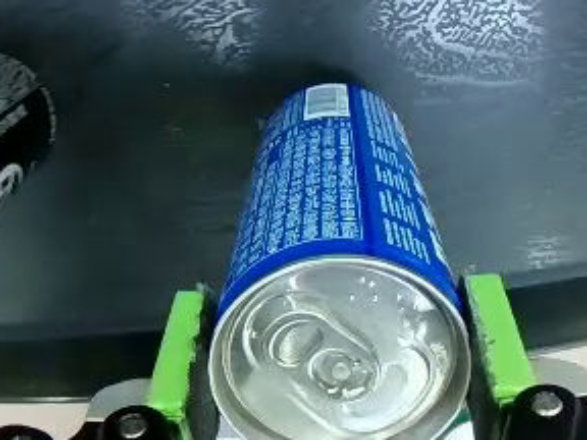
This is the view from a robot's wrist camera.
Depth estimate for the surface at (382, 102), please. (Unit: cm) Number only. 24.8
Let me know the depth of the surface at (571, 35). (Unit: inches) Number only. 10.5
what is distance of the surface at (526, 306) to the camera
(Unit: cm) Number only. 29.9
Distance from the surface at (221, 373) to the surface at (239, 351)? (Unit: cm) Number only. 0.6
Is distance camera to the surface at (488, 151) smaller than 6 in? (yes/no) no
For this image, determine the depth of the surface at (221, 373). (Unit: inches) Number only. 5.5
